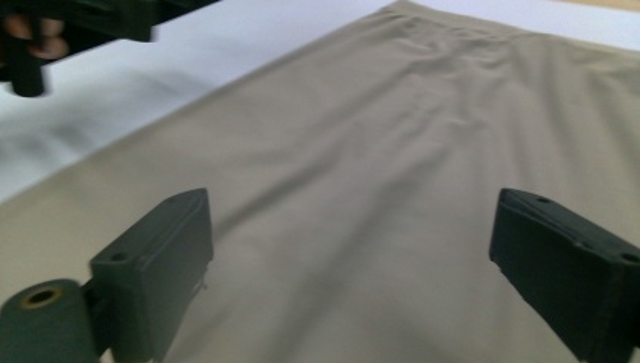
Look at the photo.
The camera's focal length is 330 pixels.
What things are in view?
A wrinkled beige fabric on a white surface, two dark gripper jaws, and a dark object at the top left.
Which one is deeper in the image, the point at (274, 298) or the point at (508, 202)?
the point at (274, 298)
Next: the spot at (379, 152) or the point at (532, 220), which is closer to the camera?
the point at (532, 220)
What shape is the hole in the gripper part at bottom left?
Round
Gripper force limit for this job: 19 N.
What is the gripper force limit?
19 N
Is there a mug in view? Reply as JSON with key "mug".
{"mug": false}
